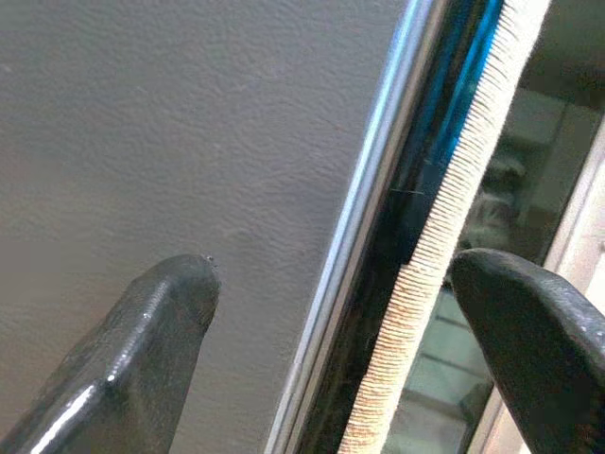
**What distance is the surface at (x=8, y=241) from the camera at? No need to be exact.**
Looks like 14 cm.

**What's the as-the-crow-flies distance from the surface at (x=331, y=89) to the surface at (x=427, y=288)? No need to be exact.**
7 cm

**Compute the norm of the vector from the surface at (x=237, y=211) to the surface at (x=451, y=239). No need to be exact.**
7 cm

